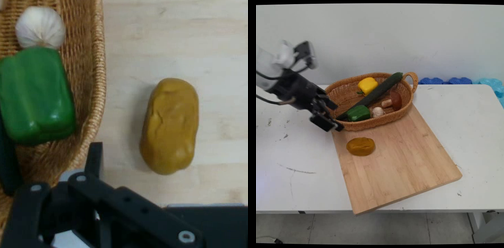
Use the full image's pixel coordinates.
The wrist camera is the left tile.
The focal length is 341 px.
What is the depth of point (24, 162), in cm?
33.7
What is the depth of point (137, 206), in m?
0.110
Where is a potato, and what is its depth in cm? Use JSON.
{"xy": [170, 124], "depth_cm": 31.0}
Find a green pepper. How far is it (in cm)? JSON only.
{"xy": [34, 94], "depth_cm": 29.2}
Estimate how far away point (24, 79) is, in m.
0.296
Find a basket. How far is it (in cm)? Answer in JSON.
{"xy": [90, 61], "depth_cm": 32.6}
